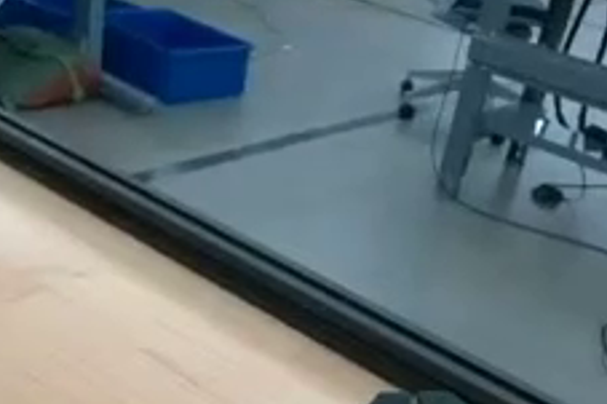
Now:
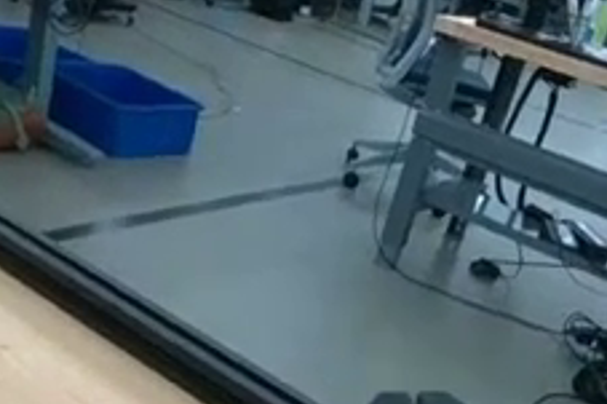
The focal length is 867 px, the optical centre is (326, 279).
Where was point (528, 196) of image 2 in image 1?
[589, 117]
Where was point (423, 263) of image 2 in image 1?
[484, 192]
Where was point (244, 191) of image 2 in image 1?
[299, 129]
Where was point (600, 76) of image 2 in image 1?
out of view
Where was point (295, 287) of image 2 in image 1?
[356, 223]
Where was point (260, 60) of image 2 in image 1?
out of view
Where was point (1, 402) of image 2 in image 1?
[83, 326]
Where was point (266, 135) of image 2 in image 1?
[317, 72]
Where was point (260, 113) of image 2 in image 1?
[310, 50]
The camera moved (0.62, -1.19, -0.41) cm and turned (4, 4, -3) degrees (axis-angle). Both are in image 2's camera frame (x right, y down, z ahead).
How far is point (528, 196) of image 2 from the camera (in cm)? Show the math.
Match in image 1: (589, 117)
Lens distortion: small
Without the rotation = (589, 117) rotated by (-4, -4, 3) degrees = (528, 193)
Parallax in y = 193 − 196 = -3 px, too small to triangulate
Depth by eye ≈ 304.5 cm
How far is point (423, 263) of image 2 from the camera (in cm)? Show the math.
Match in image 1: (484, 192)
Lens distortion: small
Without the rotation = (484, 192) rotated by (-4, -4, 3) degrees = (424, 260)
Parallax in y = 260 − 263 = -3 px, too small to triangulate
Depth by eye ≈ 299.3 cm
